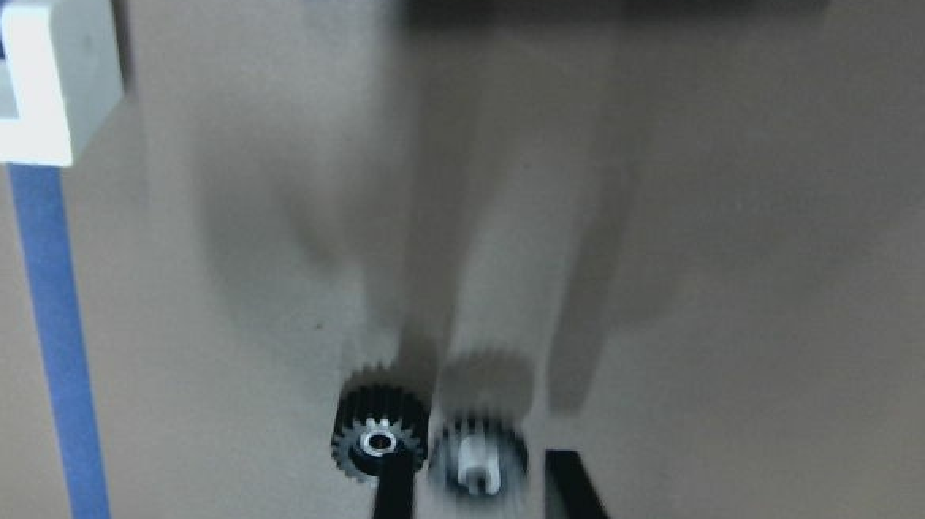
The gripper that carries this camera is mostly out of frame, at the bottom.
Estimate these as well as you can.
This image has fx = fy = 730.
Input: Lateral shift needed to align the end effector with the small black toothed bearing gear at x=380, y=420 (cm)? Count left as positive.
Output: +2.1
